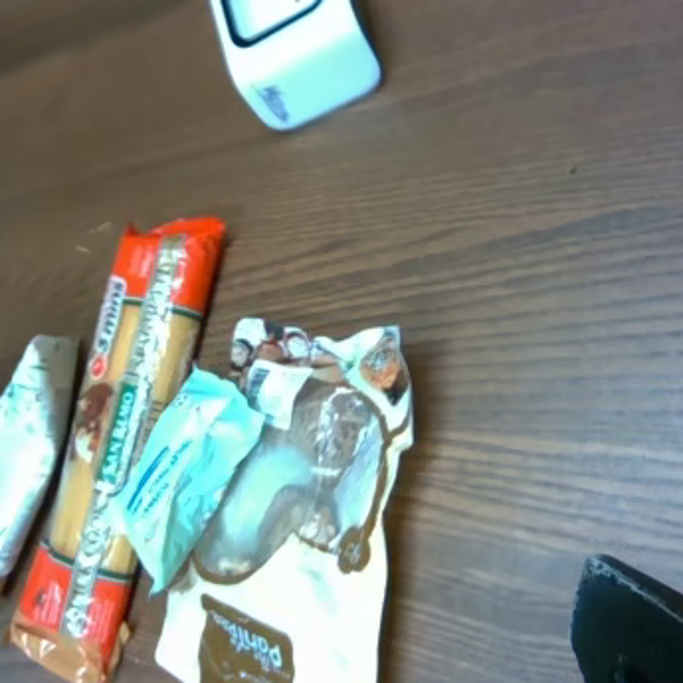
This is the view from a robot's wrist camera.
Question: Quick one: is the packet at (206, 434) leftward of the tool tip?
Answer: yes

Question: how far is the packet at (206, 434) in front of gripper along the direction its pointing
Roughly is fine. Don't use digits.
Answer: ten inches

